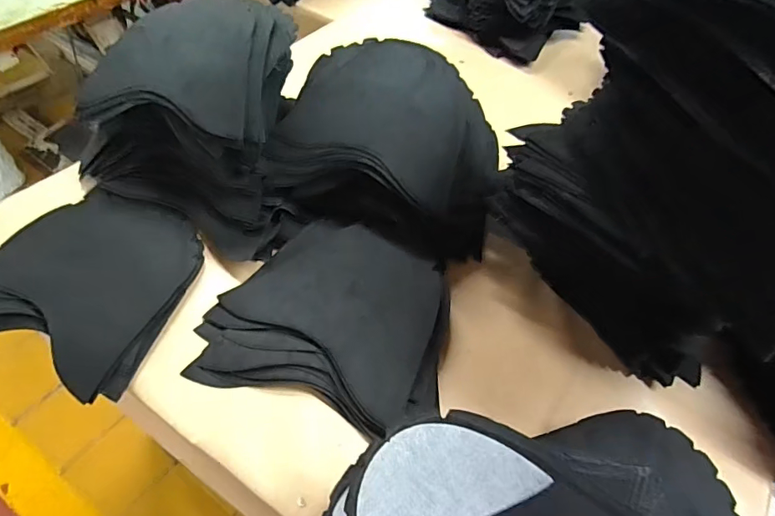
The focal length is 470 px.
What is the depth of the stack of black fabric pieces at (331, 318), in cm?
56.9
